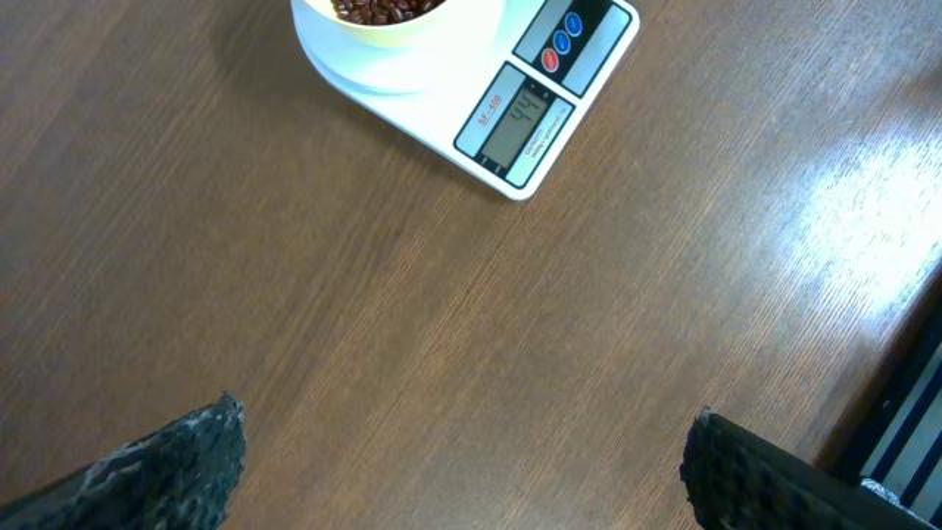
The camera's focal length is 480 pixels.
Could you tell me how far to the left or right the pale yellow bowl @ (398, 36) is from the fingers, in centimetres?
4.2 to the left
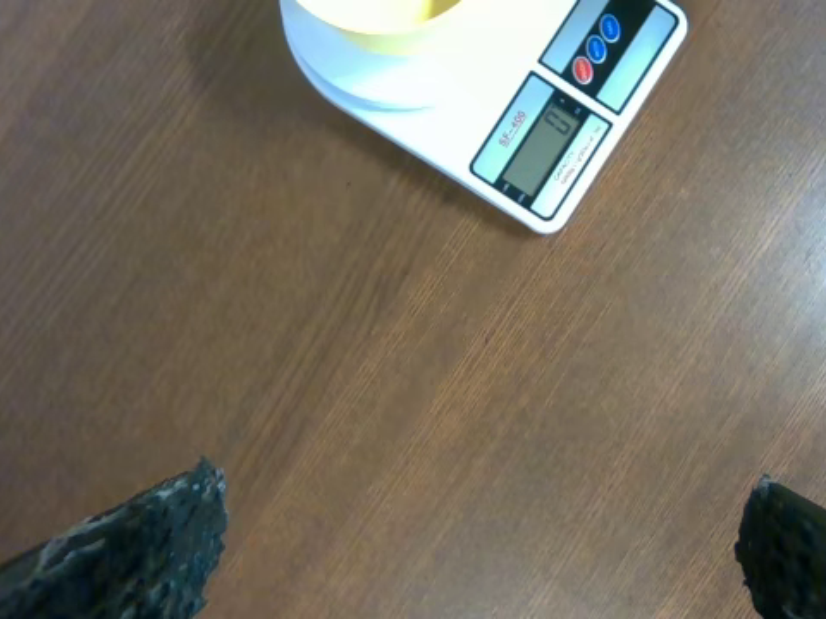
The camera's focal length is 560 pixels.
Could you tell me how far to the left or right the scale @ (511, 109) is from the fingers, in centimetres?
1.2 to the right
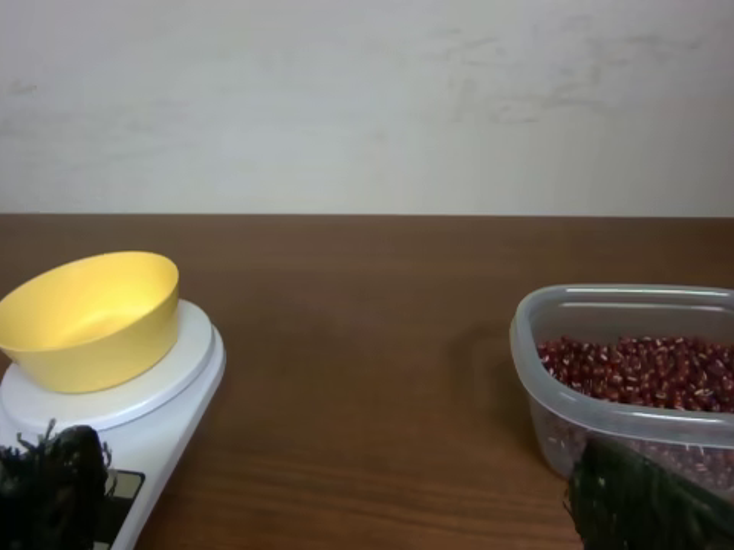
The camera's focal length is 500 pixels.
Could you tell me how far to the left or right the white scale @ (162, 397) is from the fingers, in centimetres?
11.6 to the left
